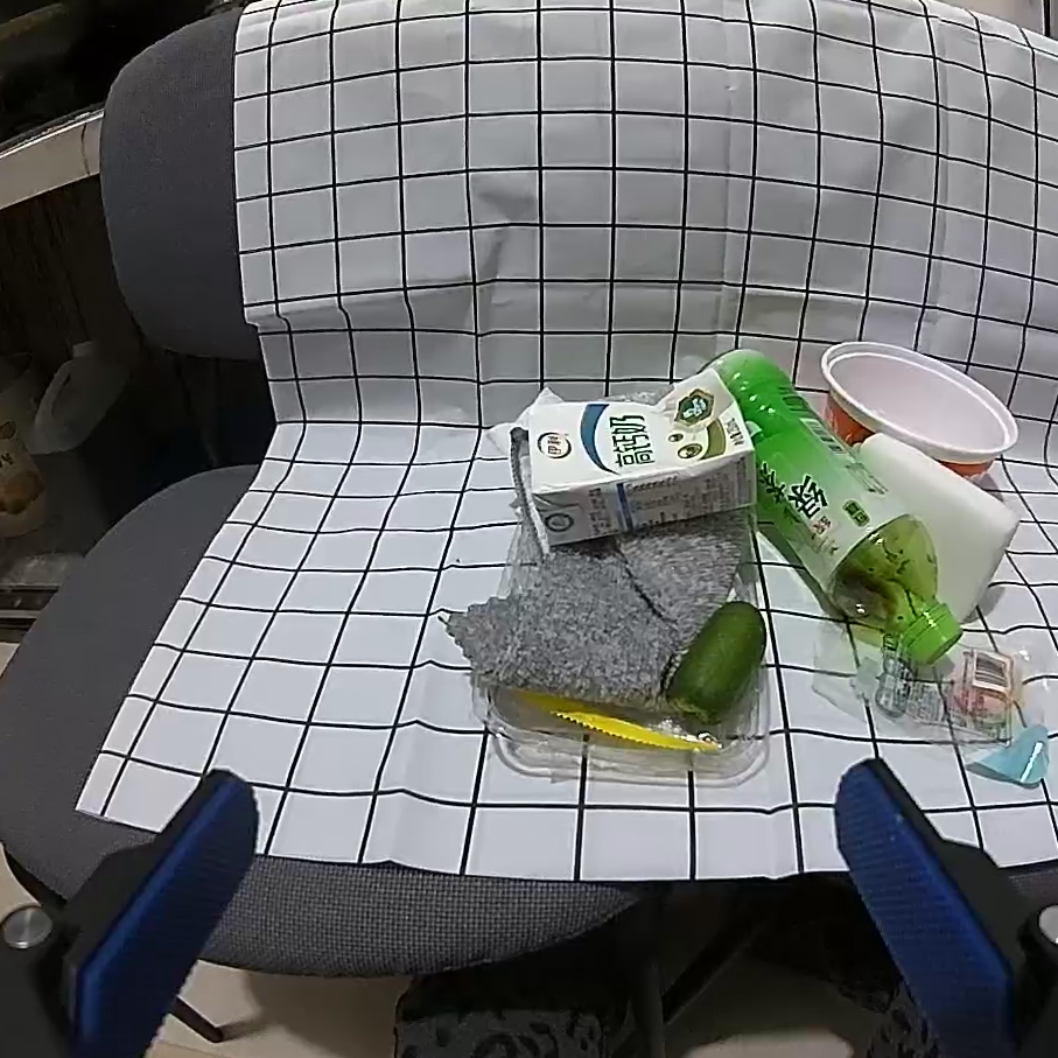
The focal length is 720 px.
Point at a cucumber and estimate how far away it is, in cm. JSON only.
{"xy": [716, 657], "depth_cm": 30.8}
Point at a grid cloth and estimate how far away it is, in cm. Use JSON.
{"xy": [337, 610], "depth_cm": 40.6}
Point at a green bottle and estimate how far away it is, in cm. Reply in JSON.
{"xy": [827, 505], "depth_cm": 35.4}
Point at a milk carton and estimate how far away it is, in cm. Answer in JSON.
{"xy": [635, 470], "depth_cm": 33.6}
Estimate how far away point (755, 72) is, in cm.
37.6
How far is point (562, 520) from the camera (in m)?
0.353
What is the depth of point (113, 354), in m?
0.923
